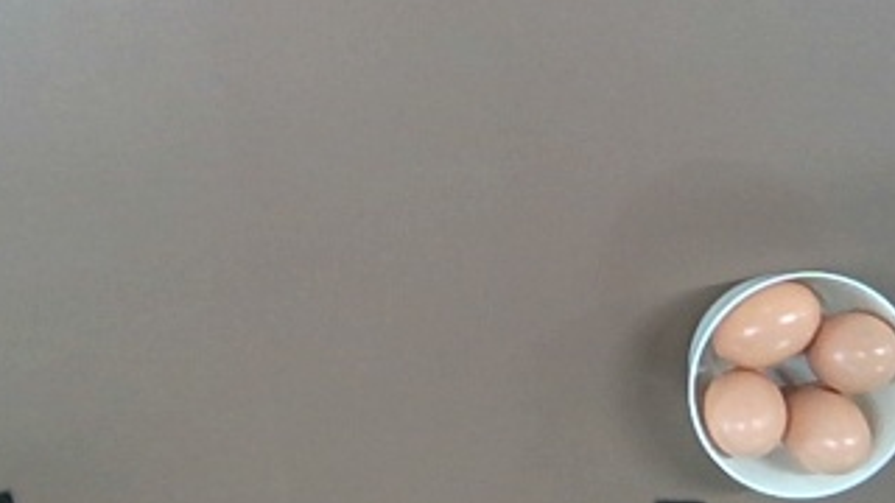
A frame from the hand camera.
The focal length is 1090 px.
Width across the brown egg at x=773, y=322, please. 1.4 inches
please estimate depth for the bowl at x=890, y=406 21.4 inches
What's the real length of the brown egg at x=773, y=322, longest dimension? 2.2 inches
